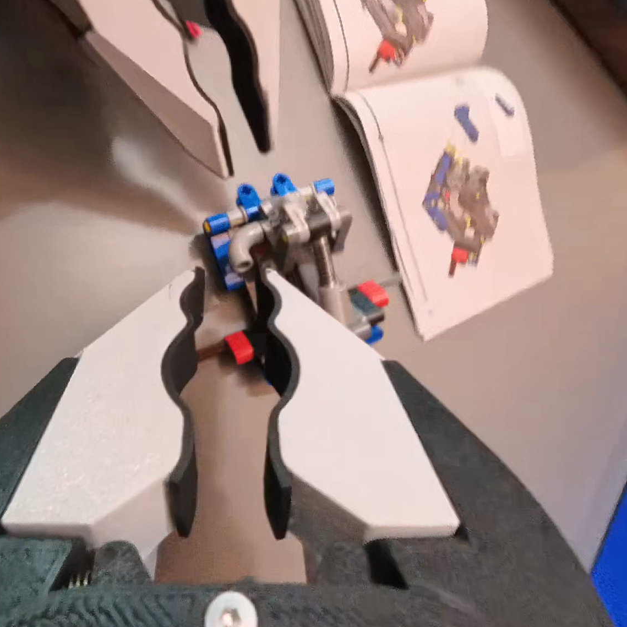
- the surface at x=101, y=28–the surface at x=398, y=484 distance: 13 centimeters
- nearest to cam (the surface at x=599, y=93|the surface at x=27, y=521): the surface at x=27, y=521
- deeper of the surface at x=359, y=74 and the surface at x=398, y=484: the surface at x=359, y=74
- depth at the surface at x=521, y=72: 30 centimeters
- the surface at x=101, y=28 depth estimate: 11 centimeters
